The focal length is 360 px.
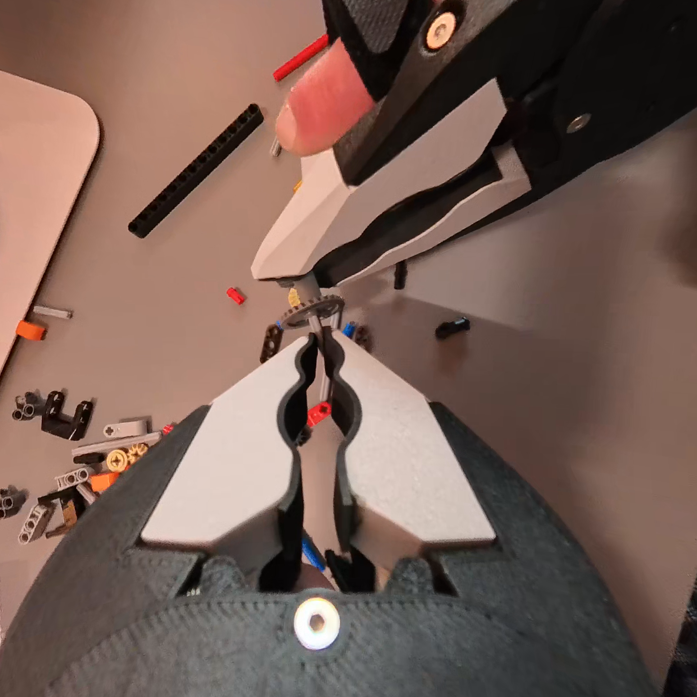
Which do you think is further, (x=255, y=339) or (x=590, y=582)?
(x=255, y=339)

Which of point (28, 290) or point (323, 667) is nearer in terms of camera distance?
point (323, 667)

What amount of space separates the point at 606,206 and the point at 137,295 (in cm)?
25.9

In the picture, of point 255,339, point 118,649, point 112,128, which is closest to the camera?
point 118,649

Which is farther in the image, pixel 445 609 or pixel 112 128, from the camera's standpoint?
pixel 112 128

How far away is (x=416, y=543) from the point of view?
2.44 inches

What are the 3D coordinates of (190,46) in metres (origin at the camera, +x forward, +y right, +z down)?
(0.229, -0.098, -0.184)

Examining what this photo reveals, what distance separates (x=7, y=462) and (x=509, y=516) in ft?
0.900

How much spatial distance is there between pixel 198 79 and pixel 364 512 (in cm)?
26.8

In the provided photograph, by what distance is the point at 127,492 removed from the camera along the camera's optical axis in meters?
0.067

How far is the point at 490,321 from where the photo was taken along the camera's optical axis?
197mm

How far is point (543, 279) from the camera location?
198 mm

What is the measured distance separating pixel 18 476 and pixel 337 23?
0.893 feet

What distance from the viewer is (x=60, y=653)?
0.044 meters

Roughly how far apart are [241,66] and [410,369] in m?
0.207

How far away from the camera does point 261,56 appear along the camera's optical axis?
225 millimetres

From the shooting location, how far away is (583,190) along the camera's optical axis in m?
0.203

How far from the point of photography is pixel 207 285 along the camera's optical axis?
0.684 ft

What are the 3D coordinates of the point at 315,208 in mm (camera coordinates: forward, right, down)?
(115, -11, -43)

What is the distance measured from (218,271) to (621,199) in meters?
0.215

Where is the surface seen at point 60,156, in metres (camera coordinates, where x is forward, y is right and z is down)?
(0.221, -0.180, -0.119)

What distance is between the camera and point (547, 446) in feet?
0.611

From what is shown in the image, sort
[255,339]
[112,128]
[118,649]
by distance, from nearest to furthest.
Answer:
[118,649]
[255,339]
[112,128]
